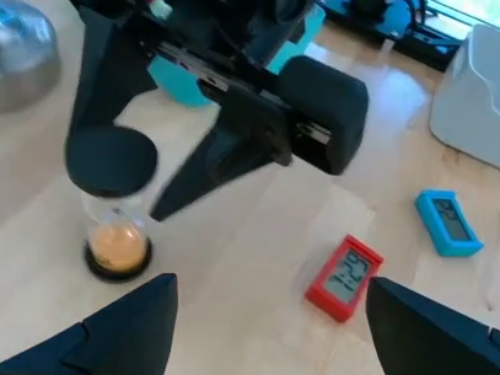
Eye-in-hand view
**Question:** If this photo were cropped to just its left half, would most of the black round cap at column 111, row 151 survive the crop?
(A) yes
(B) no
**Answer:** (A)

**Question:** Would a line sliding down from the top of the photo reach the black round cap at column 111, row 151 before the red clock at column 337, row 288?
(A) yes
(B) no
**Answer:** (A)

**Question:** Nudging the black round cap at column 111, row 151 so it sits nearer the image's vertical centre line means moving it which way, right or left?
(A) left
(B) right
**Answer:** (B)

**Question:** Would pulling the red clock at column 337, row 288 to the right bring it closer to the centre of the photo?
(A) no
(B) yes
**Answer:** (A)

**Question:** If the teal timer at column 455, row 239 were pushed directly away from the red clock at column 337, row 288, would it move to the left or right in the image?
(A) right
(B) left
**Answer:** (A)

